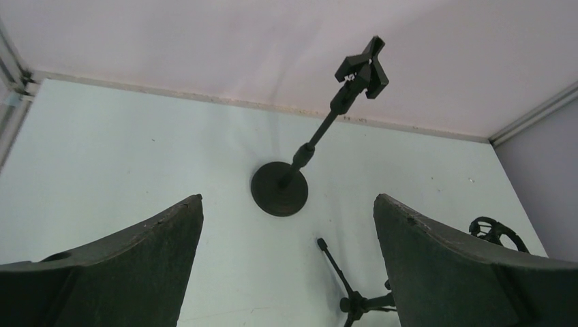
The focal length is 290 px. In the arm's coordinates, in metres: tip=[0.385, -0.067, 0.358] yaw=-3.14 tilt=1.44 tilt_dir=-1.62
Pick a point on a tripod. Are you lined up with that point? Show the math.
Tripod: at (356, 306)
Spot straight below the gripper: (215, 296)
Error right in the picture ~ 0.212 m
Error up in the picture ~ -0.010 m
Picture right, in the arm's axes = (cos(yaw), sin(yaw)) = (cos(-3.14), sin(-3.14)) = (-1.000, -0.002)
Picture up, in the arm's axes = (-sin(yaw), cos(yaw)) = (0.002, -1.000)
Move = error right * picture right + error up * picture up = 0.212 * (-1.000, -0.002) + (-0.010) * (0.002, -1.000) = (-0.212, 0.010) m
Target = tip + move = (0.385, -0.067) + (-0.212, 0.010) = (0.173, -0.057) m
Length of the move = sqrt((-0.212)**2 + 0.010**2) = 0.212 m
Lined up (within 0.02 m)? 0.212 >= 0.02, so no
